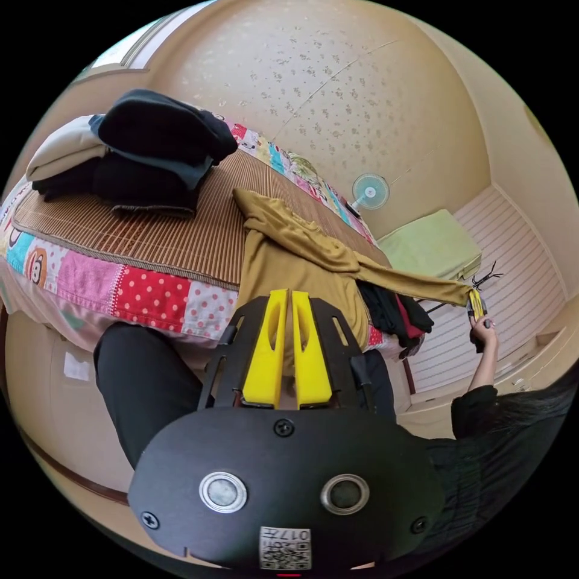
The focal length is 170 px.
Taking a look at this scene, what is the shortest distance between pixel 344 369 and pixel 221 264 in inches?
10.81

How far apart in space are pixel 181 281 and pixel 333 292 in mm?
391

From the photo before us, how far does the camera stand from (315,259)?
0.478 m

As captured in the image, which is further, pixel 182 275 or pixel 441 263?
pixel 441 263

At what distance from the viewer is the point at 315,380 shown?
0.067 meters

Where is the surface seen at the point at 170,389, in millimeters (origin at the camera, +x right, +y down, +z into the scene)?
(-147, 115, 156)

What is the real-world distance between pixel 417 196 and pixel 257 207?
228.1 centimetres

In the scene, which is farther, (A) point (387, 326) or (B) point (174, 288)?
(A) point (387, 326)

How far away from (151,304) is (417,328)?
3.203 feet

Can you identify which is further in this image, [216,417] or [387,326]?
[387,326]

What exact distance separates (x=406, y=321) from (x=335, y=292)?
482mm

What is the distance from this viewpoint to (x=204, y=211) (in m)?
0.320

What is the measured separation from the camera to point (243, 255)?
1.095 ft

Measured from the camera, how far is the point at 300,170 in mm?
1072

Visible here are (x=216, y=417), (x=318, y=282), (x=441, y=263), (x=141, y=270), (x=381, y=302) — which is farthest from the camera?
(x=441, y=263)

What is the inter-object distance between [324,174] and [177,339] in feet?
5.873

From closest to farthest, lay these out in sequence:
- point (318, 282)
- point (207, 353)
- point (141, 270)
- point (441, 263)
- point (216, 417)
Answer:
point (216, 417), point (141, 270), point (207, 353), point (318, 282), point (441, 263)

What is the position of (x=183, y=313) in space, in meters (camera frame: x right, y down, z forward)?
(-0.159, 0.029, 0.219)

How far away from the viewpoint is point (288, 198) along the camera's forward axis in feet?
2.206

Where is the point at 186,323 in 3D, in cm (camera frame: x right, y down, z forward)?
(-15.7, 4.4, 22.3)

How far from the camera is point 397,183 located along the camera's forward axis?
1456 mm

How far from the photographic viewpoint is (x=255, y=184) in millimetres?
540

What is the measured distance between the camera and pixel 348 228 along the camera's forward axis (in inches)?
42.08
